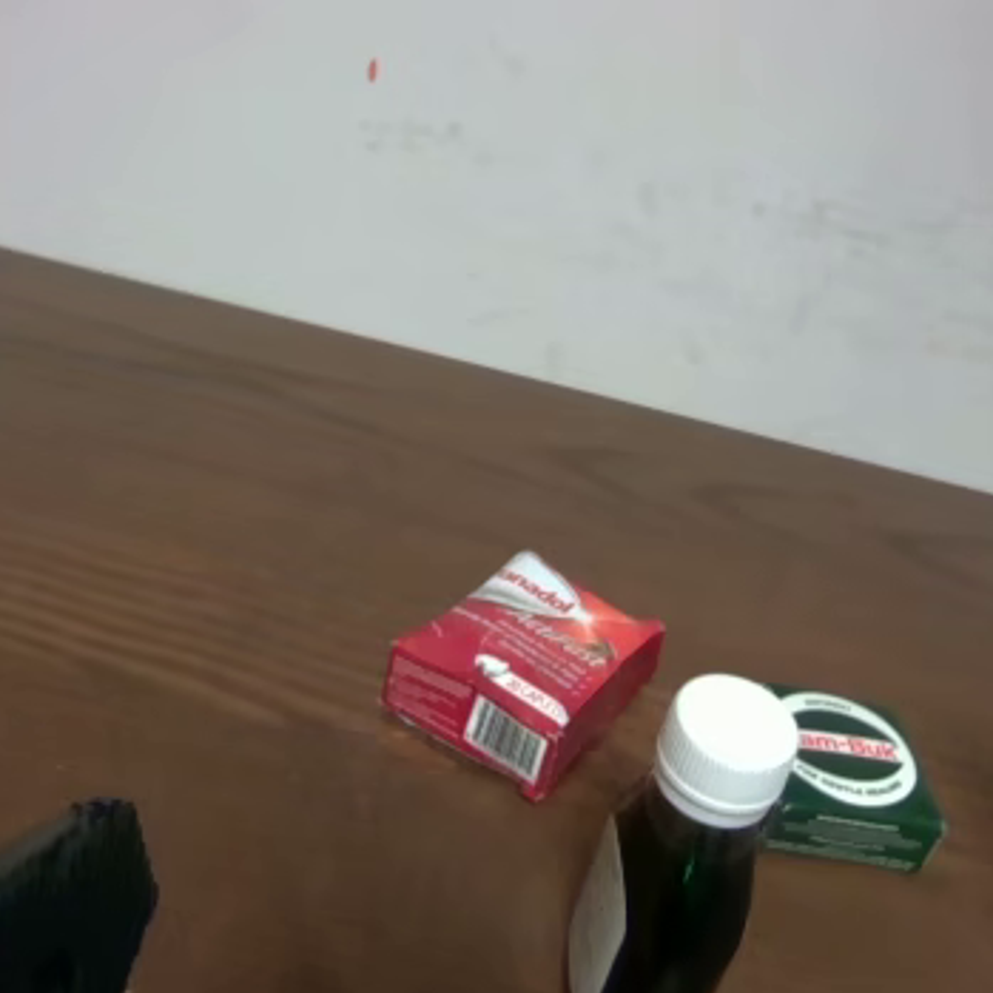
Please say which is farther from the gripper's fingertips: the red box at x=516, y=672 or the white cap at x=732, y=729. red box
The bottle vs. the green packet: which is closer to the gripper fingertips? bottle
